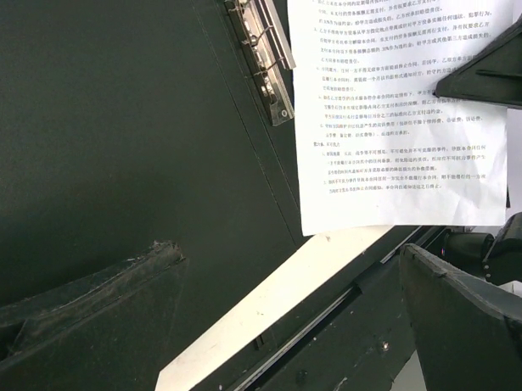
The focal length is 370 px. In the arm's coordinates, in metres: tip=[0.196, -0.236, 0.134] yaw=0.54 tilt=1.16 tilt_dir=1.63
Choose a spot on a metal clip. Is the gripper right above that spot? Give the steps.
Metal clip: pixel (255, 37)
Going straight down, the gripper lands at: (156, 242)
Offset right in the picture ≈ 0.066 m
Offset up in the picture ≈ 0.156 m
Picture right, in the arm's axes = (cos(yaw), sin(yaw)) = (cos(0.54), sin(0.54)) = (0.858, 0.514)
Picture up, in the arm's axes = (-sin(yaw), cos(yaw)) = (-0.514, 0.858)
Move = offset right × picture right + offset up × picture up = 0.066 × (0.858, 0.514) + 0.156 × (-0.514, 0.858) = (-0.024, 0.168) m
Goal = tip + move = (0.196, -0.236) + (-0.024, 0.168) = (0.172, -0.068) m
Distance to move = √((-0.024)² + 0.168²) = 0.170 m
Lined up (within 0.02 m)? 0.170 ≥ 0.02, so no
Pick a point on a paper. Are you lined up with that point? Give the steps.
Paper: pixel (402, 150)
Going straight down, the gripper lands at: (156, 242)
Offset right in the picture ≈ 0.210 m
Offset up in the picture ≈ 0.085 m
Picture right, in the arm's axes = (cos(yaw), sin(yaw)) = (cos(0.54), sin(0.54)) = (0.858, 0.514)
Picture up, in the arm's axes = (-sin(yaw), cos(yaw)) = (-0.514, 0.858)
Move = offset right × picture right + offset up × picture up = 0.210 × (0.858, 0.514) + 0.085 × (-0.514, 0.858) = (0.136, 0.181) m
Goal = tip + move = (0.196, -0.236) + (0.136, 0.181) = (0.332, -0.055) m
Distance to move = √(0.136² + 0.181²) = 0.226 m
Lined up (within 0.02 m)? 0.226 ≥ 0.02, so no
